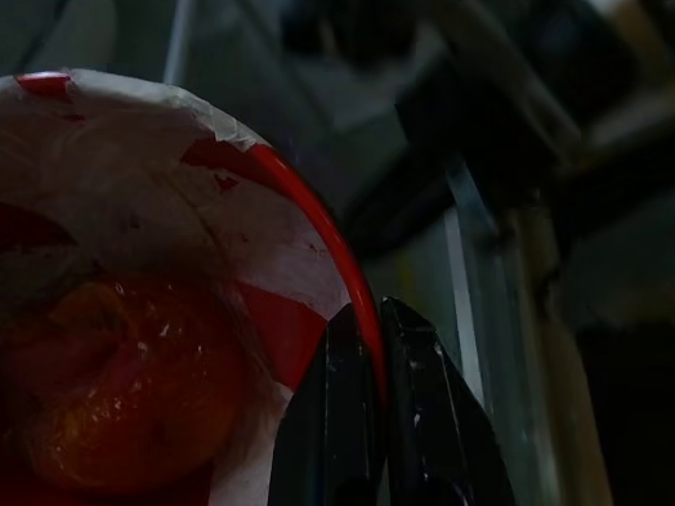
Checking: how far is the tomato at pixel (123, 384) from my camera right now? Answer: 130 mm
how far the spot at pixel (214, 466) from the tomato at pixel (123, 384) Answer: 38 mm
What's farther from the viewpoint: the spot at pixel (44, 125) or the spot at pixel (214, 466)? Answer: The spot at pixel (214, 466)
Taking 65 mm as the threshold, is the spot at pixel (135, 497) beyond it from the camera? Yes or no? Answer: Yes
